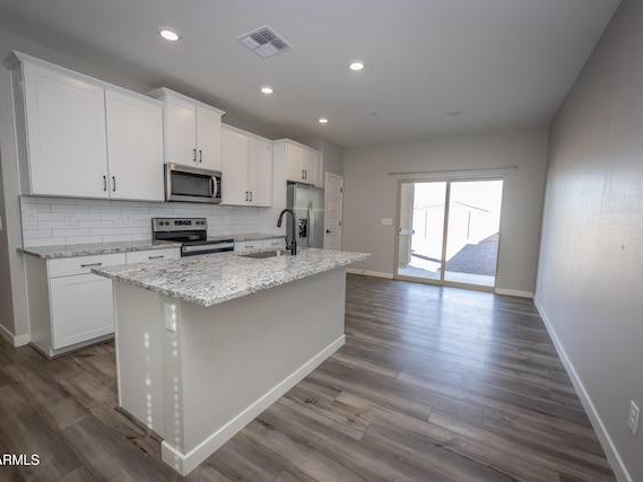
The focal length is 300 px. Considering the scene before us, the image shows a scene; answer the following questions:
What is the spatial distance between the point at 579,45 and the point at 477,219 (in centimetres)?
317

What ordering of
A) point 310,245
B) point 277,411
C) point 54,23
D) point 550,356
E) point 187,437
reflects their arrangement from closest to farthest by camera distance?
point 187,437, point 277,411, point 54,23, point 550,356, point 310,245

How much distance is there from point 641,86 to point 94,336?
4258 millimetres

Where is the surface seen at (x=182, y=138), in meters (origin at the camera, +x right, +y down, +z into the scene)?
(-1.57, -1.16, 3.36)

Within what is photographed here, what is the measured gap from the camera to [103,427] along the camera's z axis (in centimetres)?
172

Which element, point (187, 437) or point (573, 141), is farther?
point (573, 141)

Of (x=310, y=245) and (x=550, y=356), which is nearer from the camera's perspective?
(x=550, y=356)

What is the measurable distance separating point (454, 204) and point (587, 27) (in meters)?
3.35

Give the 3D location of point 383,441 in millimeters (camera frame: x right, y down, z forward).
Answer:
(347, 1126, 1677)

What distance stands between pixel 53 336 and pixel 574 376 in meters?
4.11

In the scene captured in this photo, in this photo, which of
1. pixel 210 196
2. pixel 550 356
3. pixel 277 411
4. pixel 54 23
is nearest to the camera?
pixel 277 411

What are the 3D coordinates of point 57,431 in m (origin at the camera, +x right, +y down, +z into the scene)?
(-1.49, 1.08, 1.67)

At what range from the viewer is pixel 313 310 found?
2.37m

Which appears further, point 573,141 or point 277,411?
point 573,141

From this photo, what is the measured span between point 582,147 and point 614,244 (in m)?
1.33

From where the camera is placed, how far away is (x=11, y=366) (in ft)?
7.61

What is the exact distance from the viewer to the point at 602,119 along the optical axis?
7.17 ft

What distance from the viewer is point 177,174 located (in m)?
3.35

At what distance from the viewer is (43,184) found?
245 cm

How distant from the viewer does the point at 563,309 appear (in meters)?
2.80

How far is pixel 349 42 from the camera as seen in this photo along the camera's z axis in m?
2.48

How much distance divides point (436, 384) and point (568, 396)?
91cm

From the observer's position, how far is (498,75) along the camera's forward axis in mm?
3001
